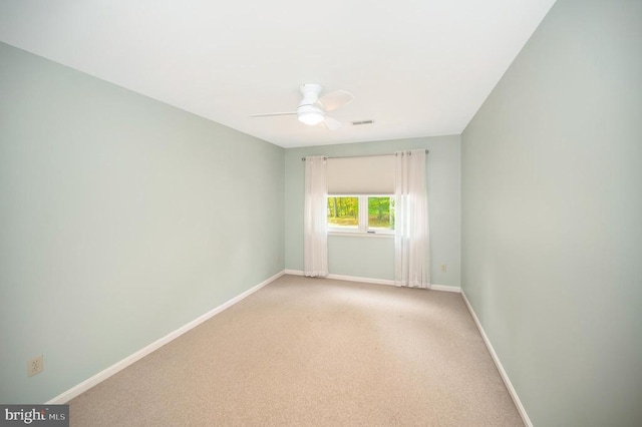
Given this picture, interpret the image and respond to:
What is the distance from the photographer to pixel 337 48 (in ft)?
5.46

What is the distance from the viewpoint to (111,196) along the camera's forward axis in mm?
2174

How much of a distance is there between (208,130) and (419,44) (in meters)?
2.54

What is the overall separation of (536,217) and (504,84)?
45.5 inches

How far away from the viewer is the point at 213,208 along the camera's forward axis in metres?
3.29

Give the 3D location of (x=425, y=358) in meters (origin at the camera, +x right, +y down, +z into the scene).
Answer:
(0.98, 1.36, 2.40)

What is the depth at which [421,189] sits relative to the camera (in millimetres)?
4074

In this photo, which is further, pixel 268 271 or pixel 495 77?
pixel 268 271

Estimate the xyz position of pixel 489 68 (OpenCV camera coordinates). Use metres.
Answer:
(1.27, -1.09, 1.93)

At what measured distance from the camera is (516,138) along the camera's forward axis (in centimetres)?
182

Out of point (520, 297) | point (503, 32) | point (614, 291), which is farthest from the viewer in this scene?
point (520, 297)

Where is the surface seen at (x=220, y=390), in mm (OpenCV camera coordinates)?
(-789, 1386, 2006)

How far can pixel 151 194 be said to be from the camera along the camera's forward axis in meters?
2.52

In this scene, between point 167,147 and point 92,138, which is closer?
point 92,138

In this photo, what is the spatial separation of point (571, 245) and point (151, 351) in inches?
131

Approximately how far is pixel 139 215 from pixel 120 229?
211 mm

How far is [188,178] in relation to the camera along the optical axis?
291 cm

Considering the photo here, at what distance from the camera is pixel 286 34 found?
5.02 feet

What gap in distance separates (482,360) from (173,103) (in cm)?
391

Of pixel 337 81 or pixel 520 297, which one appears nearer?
pixel 520 297

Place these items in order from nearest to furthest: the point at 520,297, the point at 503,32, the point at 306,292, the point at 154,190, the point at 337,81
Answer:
the point at 503,32
the point at 520,297
the point at 337,81
the point at 154,190
the point at 306,292

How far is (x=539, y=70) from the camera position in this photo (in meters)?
1.47

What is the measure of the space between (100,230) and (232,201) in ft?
5.39
